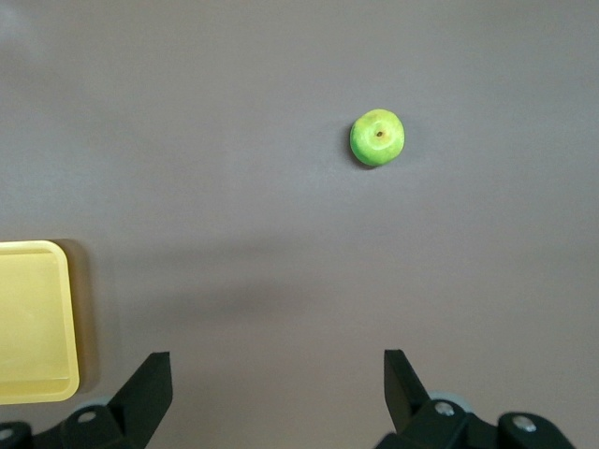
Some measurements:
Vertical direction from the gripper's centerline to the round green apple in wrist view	up
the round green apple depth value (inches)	20
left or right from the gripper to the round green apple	right
